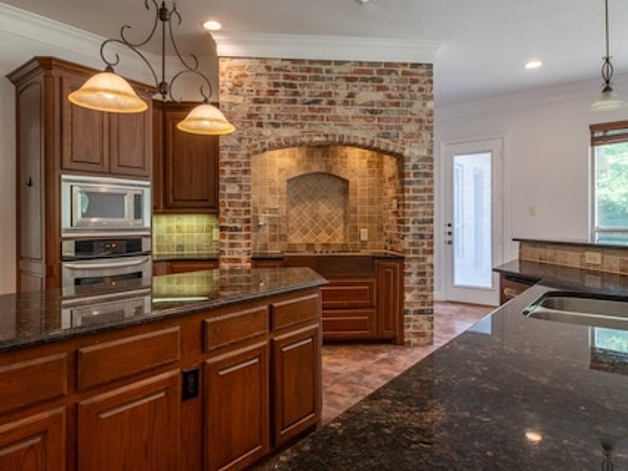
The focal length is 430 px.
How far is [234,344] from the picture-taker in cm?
193

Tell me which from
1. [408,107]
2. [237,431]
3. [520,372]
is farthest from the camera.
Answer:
[408,107]

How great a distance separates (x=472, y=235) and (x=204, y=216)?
3888 mm

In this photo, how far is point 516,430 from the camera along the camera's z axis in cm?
82

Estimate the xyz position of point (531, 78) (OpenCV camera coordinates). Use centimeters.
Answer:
(261, -190, 535)

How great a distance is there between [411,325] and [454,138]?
10.8 feet

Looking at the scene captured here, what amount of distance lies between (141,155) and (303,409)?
2.62m

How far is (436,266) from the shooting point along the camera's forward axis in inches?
263

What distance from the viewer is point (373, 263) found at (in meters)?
4.33

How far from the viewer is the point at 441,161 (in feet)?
21.5

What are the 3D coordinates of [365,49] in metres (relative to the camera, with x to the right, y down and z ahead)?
(0.49, -1.79, 4.17)

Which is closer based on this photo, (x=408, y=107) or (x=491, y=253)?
(x=408, y=107)

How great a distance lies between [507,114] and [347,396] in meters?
4.69

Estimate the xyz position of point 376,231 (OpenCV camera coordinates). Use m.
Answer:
(0.71, -0.05, 5.09)

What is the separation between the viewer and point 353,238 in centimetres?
512

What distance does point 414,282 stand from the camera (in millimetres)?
4385

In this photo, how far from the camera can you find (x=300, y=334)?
7.58 feet

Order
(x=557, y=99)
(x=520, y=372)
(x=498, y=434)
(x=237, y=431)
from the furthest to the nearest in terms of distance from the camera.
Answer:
(x=557, y=99), (x=237, y=431), (x=520, y=372), (x=498, y=434)

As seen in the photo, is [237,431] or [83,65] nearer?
[237,431]

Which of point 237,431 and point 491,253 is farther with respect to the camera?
point 491,253

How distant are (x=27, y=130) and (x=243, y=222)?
1.94 m

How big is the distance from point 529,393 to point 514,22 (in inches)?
148

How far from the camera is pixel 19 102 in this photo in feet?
11.4
